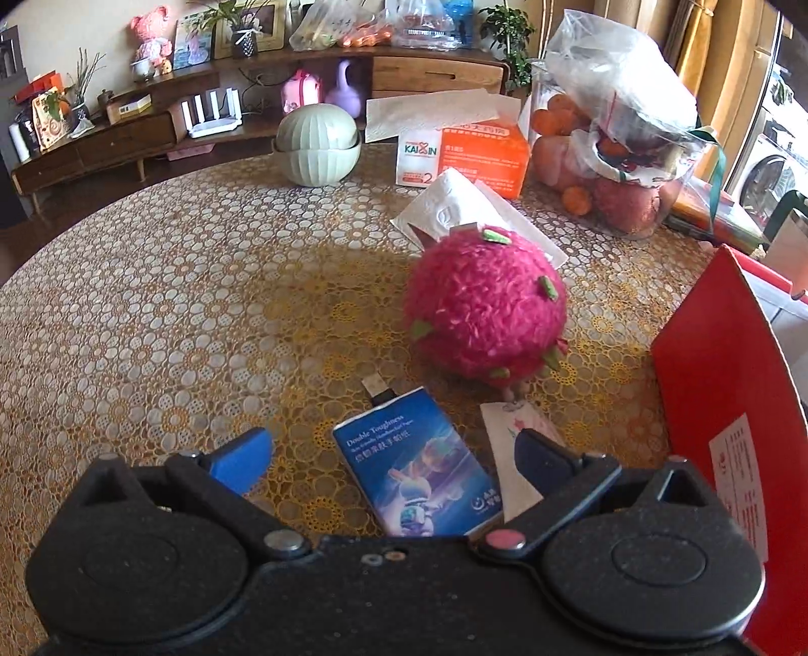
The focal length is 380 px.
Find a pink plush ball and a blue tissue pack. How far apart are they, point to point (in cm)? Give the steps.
Pink plush ball: pixel (484, 302), depth ~ 17.8 cm
Blue tissue pack: pixel (418, 466), depth ~ 15.8 cm
Difference in the image plane ~ 8.0 cm
Depth difference = 17.8 - 15.8 = 2.0 cm
Total distance = sqrt(difference in the image plane**2 + depth difference**2) = sqrt(8.0**2 + 2.0**2) = 8.2 cm
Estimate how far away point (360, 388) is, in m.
0.223
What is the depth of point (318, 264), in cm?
29.0
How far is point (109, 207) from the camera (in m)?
0.360
